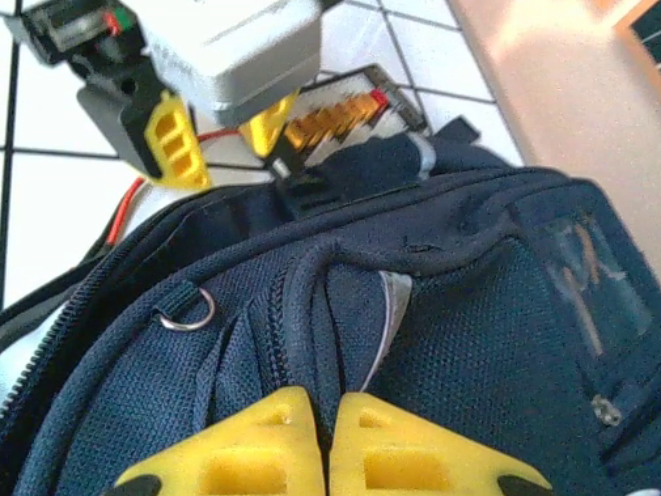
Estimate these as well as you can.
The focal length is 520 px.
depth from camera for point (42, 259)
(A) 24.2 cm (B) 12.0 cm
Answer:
(A) 24.2 cm
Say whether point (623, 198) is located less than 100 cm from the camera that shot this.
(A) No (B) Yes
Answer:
(B) Yes
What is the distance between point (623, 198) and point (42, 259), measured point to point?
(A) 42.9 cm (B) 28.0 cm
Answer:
(A) 42.9 cm
